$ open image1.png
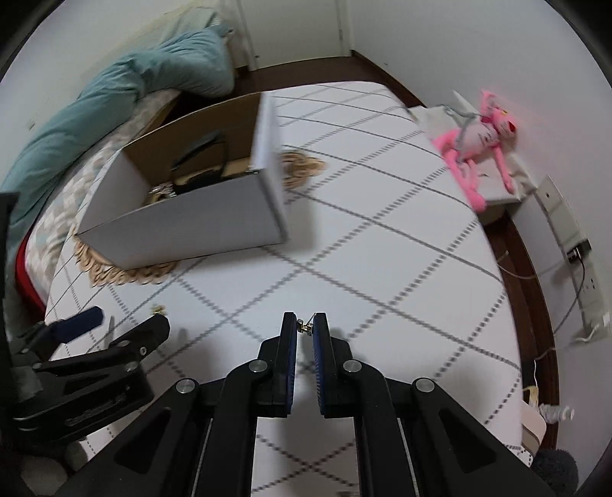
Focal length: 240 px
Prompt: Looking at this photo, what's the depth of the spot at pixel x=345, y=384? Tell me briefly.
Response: Depth: 2.6 inches.

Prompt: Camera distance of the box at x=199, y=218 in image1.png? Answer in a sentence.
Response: It's roughly 5.5 inches from the lens.

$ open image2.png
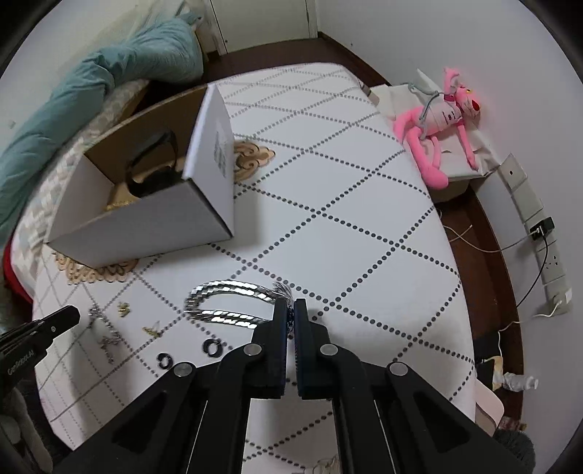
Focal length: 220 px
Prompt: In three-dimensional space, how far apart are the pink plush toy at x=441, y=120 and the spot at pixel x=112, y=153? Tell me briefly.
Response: ~29.1 inches

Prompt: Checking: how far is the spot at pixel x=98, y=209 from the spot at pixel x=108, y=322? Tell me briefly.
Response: ~5.2 inches

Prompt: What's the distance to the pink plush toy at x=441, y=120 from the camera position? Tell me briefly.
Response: About 18.0 inches.

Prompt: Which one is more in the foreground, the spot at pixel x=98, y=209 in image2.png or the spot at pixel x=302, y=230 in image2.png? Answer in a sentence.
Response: The closer one is the spot at pixel x=302, y=230 in image2.png.

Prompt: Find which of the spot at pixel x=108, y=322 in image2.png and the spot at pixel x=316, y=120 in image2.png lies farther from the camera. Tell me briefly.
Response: Probably the spot at pixel x=316, y=120 in image2.png.

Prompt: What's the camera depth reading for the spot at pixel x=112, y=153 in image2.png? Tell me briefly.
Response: Depth: 6.9 inches.

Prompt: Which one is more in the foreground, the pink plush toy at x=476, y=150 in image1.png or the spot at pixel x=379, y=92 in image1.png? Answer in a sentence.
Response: The nearer one is the spot at pixel x=379, y=92 in image1.png.

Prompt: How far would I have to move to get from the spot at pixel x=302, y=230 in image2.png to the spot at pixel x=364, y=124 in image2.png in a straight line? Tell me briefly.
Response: 5.5 inches or so.

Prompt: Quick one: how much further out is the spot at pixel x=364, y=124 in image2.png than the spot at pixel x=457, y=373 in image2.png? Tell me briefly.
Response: By about 3.7 inches.

